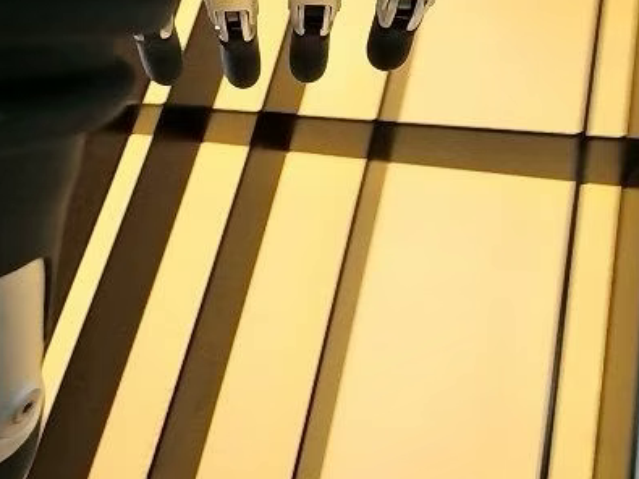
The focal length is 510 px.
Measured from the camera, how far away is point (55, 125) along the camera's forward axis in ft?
0.186

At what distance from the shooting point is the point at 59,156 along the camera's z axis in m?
0.059

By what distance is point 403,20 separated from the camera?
0.146 metres

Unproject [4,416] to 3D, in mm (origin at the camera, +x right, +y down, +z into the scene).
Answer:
(-46, 26, 70)

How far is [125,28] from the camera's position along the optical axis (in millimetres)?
60

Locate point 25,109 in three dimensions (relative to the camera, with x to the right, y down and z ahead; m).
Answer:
(-0.033, -0.015, 0.053)

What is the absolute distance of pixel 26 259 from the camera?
2.46 inches

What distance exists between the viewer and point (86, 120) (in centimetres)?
6.0

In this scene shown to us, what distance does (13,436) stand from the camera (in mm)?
73

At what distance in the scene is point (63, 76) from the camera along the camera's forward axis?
0.056 metres

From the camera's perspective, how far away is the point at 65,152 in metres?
0.060

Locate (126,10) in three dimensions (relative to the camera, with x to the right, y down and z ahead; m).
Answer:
(-0.023, -0.028, 0.058)
